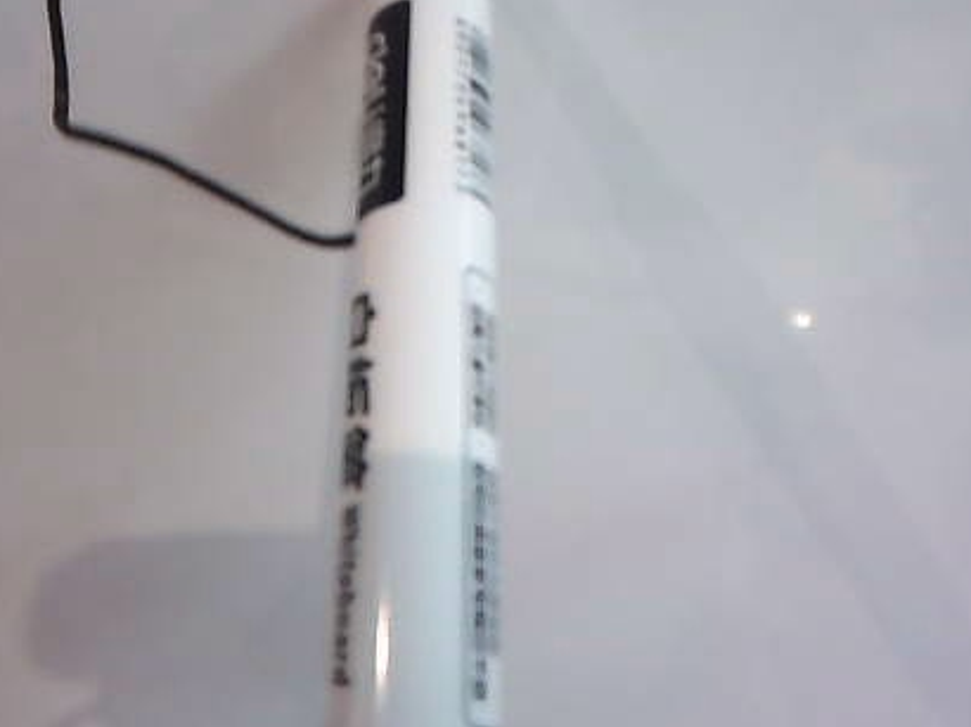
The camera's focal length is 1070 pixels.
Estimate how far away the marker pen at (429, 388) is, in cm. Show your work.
Physical size ≈ 1.4 cm
Edge pixels: (347, 390), (494, 387)
Size in pixels = √((494 - 347)² + (390 - 387)²) = 147 px
Distance from the camera = focal length · physical size / size in pixels = 1070 · 1.4 / 147 = 10.2 cm
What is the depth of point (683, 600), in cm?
20.9
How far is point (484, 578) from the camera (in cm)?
9.3
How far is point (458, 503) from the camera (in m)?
0.093
